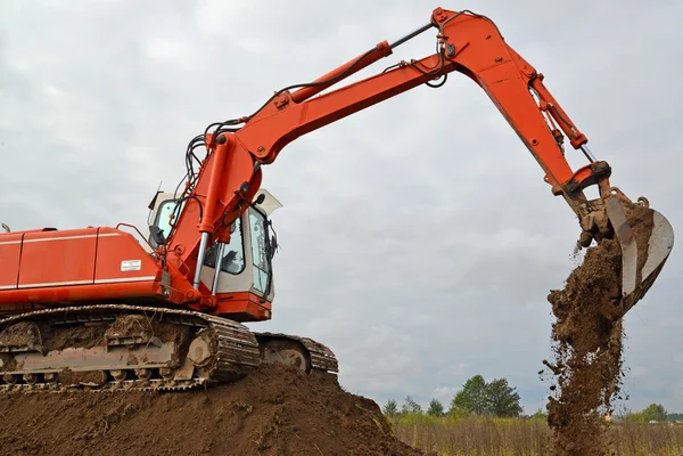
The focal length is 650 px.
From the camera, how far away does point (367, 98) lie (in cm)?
748

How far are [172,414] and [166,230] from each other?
2625 millimetres

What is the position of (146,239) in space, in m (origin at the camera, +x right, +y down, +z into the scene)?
(-2.31, 0.14, 7.71)

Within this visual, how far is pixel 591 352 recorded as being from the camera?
18.7 feet

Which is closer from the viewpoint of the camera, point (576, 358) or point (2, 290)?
point (576, 358)

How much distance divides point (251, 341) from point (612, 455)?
3.59 m

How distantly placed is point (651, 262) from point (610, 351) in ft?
2.73

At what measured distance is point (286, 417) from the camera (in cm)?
614

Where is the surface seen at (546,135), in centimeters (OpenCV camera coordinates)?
(203, -92, 645)

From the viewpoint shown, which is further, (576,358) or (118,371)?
(118,371)

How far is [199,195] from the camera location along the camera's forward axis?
762 cm

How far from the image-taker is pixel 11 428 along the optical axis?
6.83m

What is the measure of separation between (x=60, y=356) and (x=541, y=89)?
5912mm

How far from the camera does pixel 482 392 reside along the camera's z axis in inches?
782

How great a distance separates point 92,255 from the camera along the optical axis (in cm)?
720

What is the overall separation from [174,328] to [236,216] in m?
1.53

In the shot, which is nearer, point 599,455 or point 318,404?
point 599,455

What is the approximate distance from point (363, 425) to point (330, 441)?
0.91 m

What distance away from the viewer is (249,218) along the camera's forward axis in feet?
27.4

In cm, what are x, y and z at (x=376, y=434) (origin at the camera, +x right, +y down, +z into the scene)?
(37, 219, 692)

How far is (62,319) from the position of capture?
289 inches
